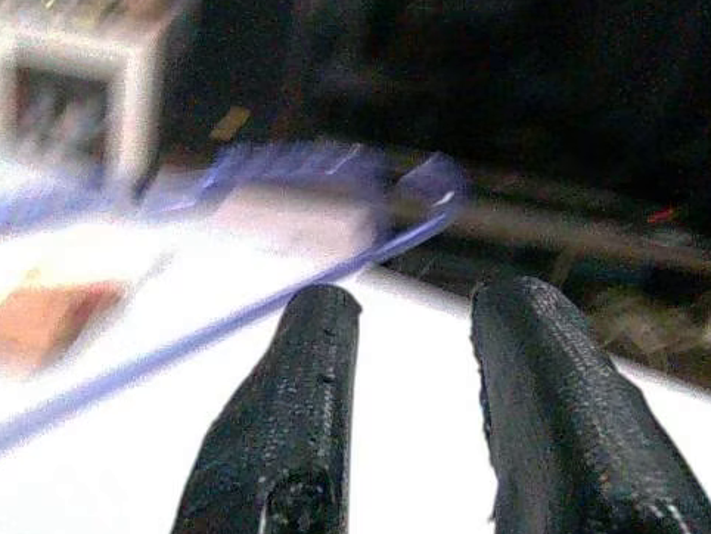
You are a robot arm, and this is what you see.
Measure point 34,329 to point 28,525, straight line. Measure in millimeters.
Estimated: 163 mm.

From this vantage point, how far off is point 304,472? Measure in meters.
Close to 0.06 m.

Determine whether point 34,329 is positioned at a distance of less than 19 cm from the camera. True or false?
false

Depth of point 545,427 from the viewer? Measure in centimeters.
Its depth is about 7 cm.

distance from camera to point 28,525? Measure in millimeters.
About 323 mm from the camera.

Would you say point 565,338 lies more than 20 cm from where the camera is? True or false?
false

